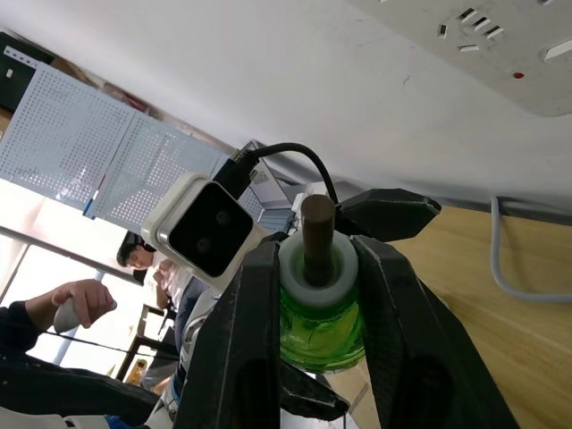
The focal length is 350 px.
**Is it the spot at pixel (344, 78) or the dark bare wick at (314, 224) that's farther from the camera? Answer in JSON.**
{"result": "spot at pixel (344, 78)"}

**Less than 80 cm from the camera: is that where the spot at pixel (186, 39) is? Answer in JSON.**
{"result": true}

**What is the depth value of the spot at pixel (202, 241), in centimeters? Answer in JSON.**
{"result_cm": 18.9}

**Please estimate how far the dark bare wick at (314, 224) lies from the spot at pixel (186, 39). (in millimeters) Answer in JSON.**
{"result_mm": 419}

